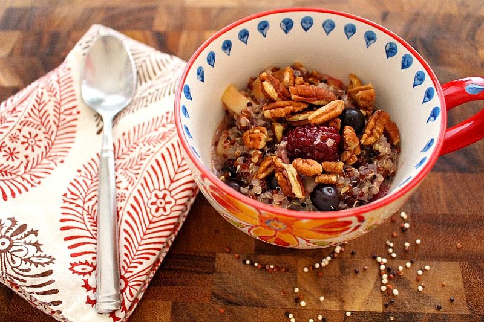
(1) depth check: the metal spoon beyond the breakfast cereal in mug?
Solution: Yep.
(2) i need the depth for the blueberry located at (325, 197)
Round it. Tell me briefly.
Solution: Maybe 31 centimeters.
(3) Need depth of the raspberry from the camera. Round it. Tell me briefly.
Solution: Roughly 32 centimeters from the viewpoint.
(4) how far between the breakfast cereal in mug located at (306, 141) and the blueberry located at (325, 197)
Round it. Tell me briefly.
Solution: The distance is about 3 centimeters.
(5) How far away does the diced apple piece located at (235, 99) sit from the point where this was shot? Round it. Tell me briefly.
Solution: Approximately 36 centimeters.
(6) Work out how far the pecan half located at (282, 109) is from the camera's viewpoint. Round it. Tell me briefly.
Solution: Maybe 34 centimeters.
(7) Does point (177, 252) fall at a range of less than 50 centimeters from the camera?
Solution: Yep.
